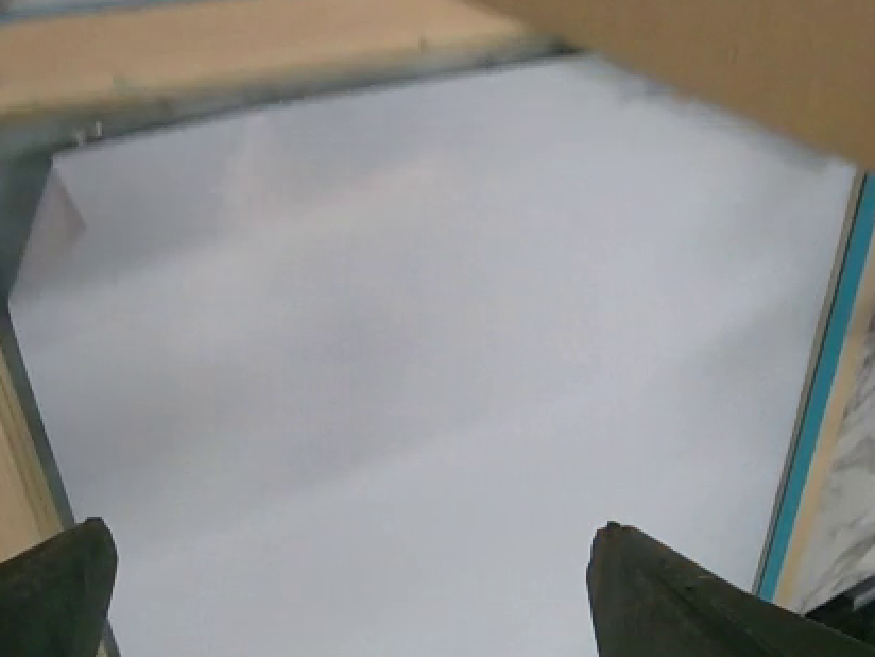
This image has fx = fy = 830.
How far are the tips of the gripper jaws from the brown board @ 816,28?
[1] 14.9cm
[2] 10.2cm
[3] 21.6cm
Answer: 3
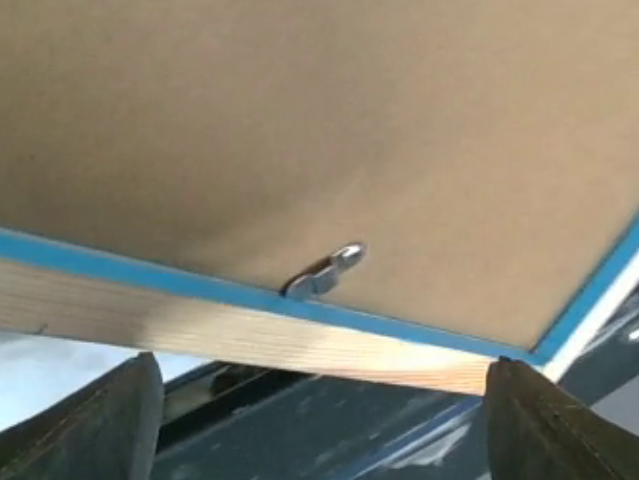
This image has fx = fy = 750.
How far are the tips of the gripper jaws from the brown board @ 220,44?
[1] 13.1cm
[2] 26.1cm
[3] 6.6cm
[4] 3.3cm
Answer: 3
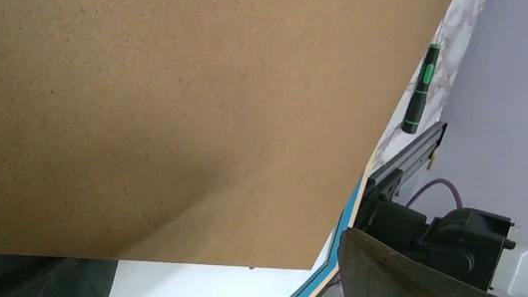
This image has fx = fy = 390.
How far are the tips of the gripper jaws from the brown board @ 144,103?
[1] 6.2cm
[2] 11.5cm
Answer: 1
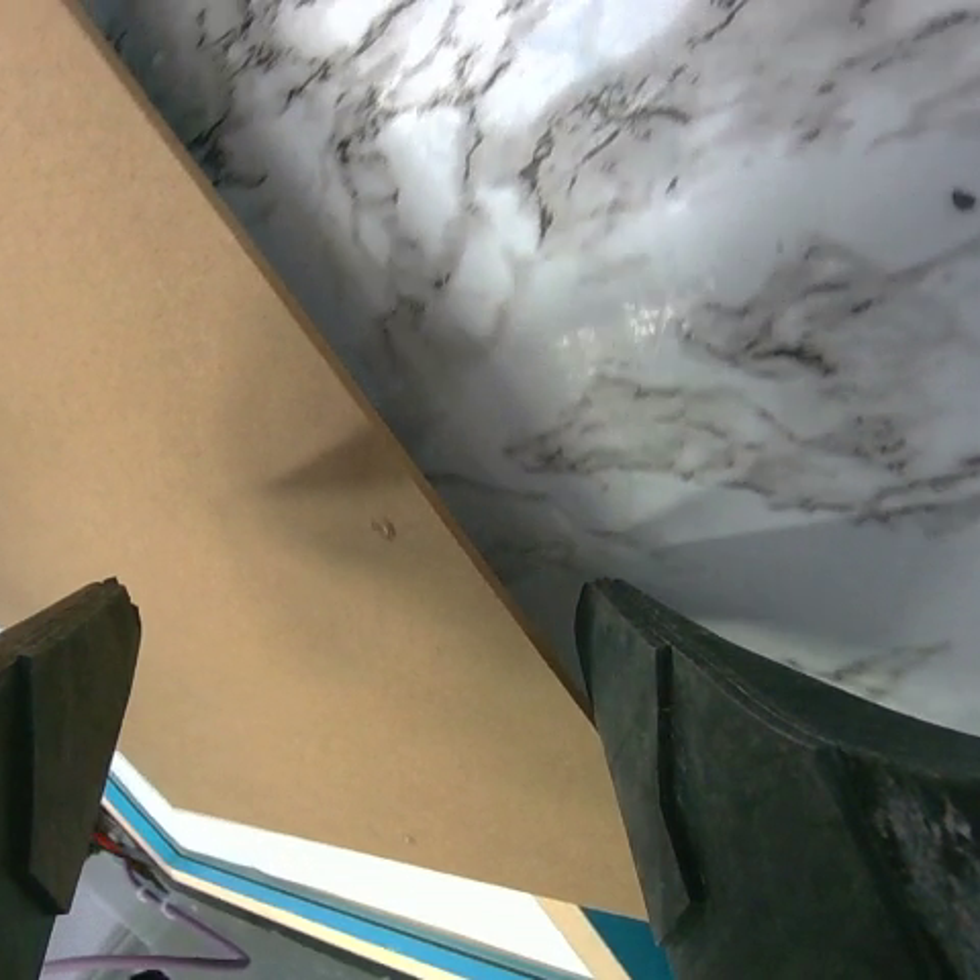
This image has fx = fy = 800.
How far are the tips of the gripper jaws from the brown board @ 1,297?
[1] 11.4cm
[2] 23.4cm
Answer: 1
